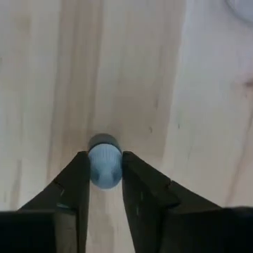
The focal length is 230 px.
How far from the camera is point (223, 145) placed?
0.141m

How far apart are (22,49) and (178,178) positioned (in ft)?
0.400

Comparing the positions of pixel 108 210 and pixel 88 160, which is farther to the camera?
pixel 108 210

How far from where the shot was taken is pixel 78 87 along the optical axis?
134 millimetres

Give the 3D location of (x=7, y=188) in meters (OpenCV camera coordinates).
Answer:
(-0.079, 0.041, 0.141)

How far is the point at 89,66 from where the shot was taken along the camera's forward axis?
132 mm

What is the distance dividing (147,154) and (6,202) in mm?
98

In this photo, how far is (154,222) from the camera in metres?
0.073

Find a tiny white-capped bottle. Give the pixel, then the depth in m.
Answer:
[105,169], 0.102 m

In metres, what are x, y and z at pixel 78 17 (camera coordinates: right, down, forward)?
(-0.028, -0.063, 0.129)

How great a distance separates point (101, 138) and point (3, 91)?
68 millimetres

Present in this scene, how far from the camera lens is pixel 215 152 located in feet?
0.464

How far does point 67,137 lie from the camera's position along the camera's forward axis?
13.7cm

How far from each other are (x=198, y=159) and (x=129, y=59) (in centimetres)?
7.1

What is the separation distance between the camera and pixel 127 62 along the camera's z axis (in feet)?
0.436

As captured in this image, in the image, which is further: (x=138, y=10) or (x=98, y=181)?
(x=138, y=10)

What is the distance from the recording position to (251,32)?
133mm
